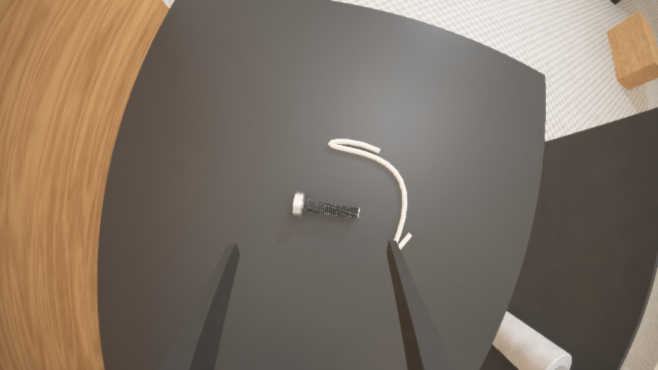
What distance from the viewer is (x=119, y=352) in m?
0.343

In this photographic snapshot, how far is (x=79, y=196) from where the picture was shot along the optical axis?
1.154 ft

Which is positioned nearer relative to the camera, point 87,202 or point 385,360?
point 385,360

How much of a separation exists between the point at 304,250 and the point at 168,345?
0.309 m

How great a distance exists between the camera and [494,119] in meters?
0.332

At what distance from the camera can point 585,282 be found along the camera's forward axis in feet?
1.123

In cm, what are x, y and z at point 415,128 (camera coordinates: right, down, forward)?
(11.6, -7.5, 33.7)

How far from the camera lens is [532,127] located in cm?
32.8

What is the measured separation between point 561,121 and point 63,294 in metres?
2.057

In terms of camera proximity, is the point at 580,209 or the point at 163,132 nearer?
the point at 163,132

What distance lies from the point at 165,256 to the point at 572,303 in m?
0.784

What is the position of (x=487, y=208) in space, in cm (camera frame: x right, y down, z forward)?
(22.2, 3.2, 32.7)

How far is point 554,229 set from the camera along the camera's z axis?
492 millimetres

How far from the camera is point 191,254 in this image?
343 mm

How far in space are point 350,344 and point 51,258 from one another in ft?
1.803

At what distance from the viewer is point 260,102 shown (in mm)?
348

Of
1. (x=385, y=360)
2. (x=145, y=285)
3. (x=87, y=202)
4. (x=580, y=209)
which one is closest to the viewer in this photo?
(x=385, y=360)
